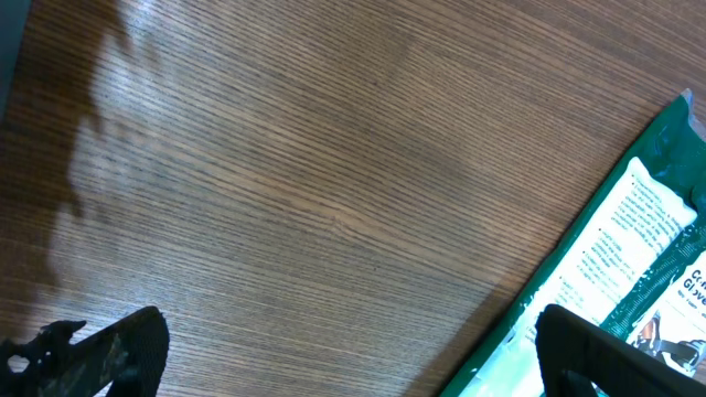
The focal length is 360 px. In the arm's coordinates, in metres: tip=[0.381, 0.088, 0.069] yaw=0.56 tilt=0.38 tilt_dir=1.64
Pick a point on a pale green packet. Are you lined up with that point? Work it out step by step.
Pale green packet: pixel (638, 213)
Spot straight below the gripper: (322, 247)
Offset right in the picture: about 0.175 m
Offset up in the picture: about 0.014 m
Picture right, in the arm's axes = (cos(yaw), sin(yaw)) = (cos(0.56), sin(0.56)) = (0.847, 0.531)
Picture up, in the arm's axes = (-sin(yaw), cos(yaw)) = (-0.531, 0.847)
Move = offset right * picture right + offset up * picture up = 0.175 * (0.847, 0.531) + 0.014 * (-0.531, 0.847) = (0.141, 0.105) m
Goal = tip + move = (0.381, 0.088) + (0.141, 0.105) = (0.522, 0.193) m
Length of the move = sqrt(0.141^2 + 0.105^2) = 0.176 m
Lined up (within 0.02 m)? 0.176 >= 0.02, so no
